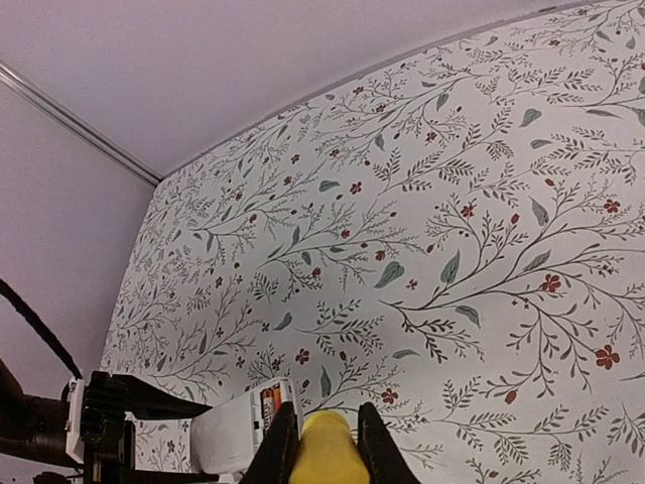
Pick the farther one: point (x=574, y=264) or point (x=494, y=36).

Point (x=494, y=36).

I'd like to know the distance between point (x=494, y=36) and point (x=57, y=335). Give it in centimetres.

98.1 cm.

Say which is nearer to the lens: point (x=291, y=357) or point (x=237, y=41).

Point (x=291, y=357).

